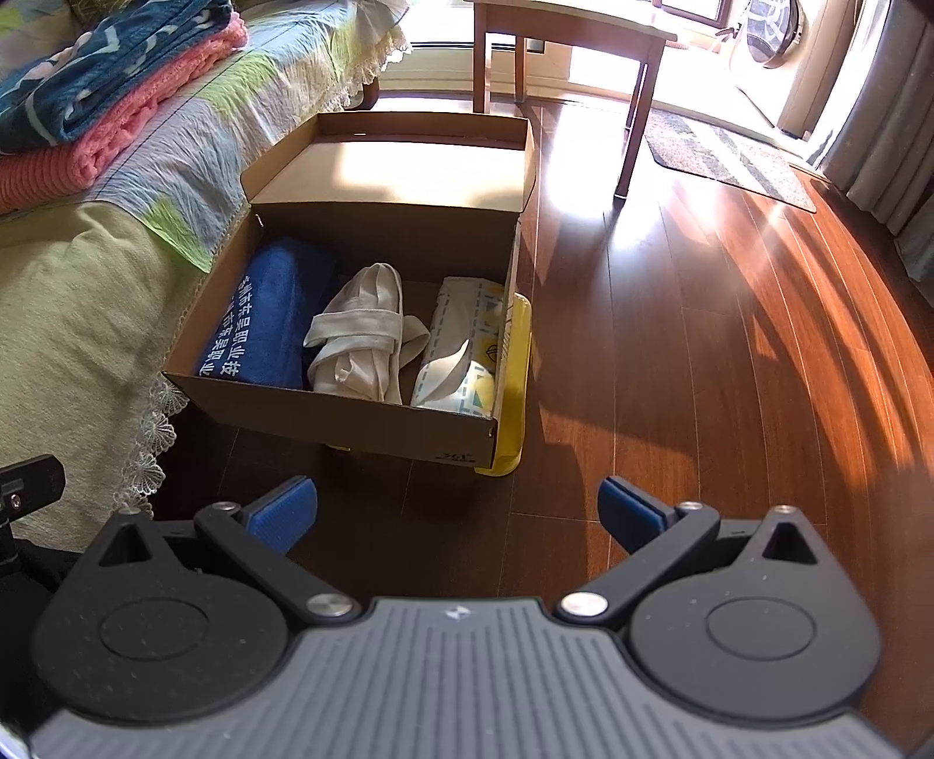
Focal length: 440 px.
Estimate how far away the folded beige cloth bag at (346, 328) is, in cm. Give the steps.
Actual size ≈ 8.9 cm
Opposite edges: (310, 324), (404, 335)
Apparent size = √((404 − 310)² + (335 − 324)²) = 95 px
Distance from the camera = focal length × actual size ÷ apparent size = 440 × 8.9 ÷ 95 = 41.2 cm
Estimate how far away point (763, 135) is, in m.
1.124
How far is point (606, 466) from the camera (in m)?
0.583
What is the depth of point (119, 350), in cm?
35.1
